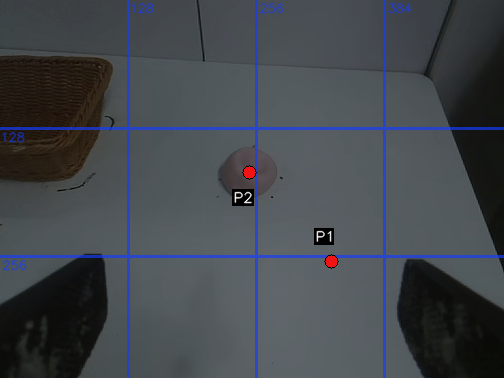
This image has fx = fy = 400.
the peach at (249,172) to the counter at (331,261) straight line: 13.3 centimeters
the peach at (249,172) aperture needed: 6.6 centimeters
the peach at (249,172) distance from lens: 46.3 centimeters
